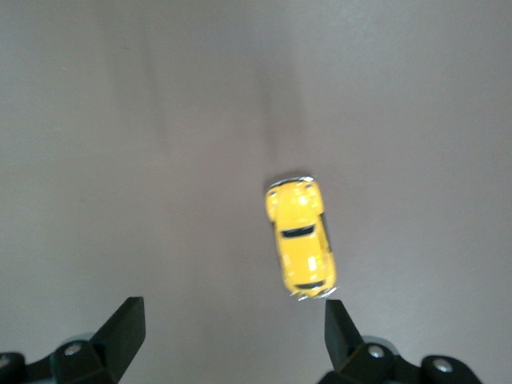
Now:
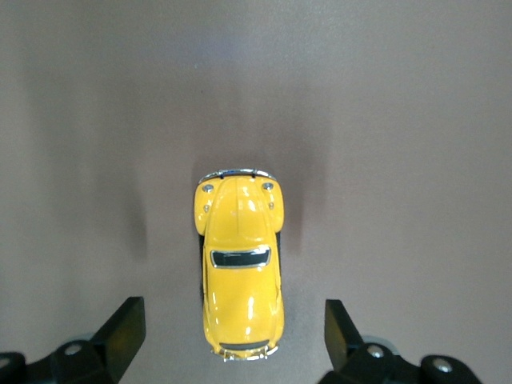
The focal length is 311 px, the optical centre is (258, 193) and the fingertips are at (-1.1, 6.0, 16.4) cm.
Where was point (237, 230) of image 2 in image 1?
[293, 215]
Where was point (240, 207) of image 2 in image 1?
[293, 202]
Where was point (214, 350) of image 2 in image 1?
[292, 293]
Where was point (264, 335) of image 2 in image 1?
[321, 277]
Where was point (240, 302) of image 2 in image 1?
[302, 258]
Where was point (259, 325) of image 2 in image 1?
[316, 271]
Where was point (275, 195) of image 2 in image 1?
[314, 191]
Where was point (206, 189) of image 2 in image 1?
[271, 194]
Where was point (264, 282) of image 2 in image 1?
[314, 245]
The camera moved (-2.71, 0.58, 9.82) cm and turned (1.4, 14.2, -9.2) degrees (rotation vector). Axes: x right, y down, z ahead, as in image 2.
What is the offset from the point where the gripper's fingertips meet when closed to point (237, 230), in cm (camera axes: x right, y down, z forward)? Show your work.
In image 1: (293, 215)
Lens distortion: small
Without the rotation = (293, 215) rotated by (-1.4, -14.2, 9.2) degrees = (211, 222)
Disparity in x = 211 - 237 = -26 px
Pixels from centre = 211 - 258 = -47 px
Depth = (focal length · move right - pixels from centre · move ahead) / disparity = (311 · (-2.71) - (-47) · 9.82) / (-26) = (-842.81 - (-461.54)) / (-26) = -381.27 / (-26) = 14.7 cm
Right of the camera = (x - centre x) · depth / focal length = (237 - 258) · 14.7 / 311 = -1.0 cm
Down from the camera = (y - centre y) · depth / focal length = (230 - 193) · 14.7 / 311 = 1.7 cm
From the fingertips = (right, down, depth) - fingertips = (-1.0, 1.7, 14.7) - (-1.1, 6.0, 16.4) = (0.1, -4.3, -1.7) cm
Between the fingers? no
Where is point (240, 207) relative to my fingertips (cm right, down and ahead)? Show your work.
In image 1: (293, 202)
Lens distortion: small
Without the rotation = (293, 202) rotated by (-1.4, -14.2, 9.2) degrees = (213, 209)
Disparity in x = 213 - 240 = -27 px
Pixels from centre = 213 - 258 = -45 px
Depth = (focal length · move right - pixels from centre · move ahead) / disparity = (311 · (-2.71) - (-45) · 9.82) / (-27) = (-842.81 - (-441.9)) / (-27) = -400.91 / (-27) = 14.8 cm
Right of the camera = (x - centre x) · depth / focal length = (240 - 258) · 14.8 / 311 = -0.9 cm
Down from the camera = (y - centre y) · depth / focal length = (207 - 193) · 14.8 / 311 = 0.7 cm
From the fingertips = (right, down, depth) - fingertips = (-0.9, 0.7, 14.8) - (-1.1, 6.0, 16.4) = (0.2, -5.3, -1.6) cm
Between the fingers? no
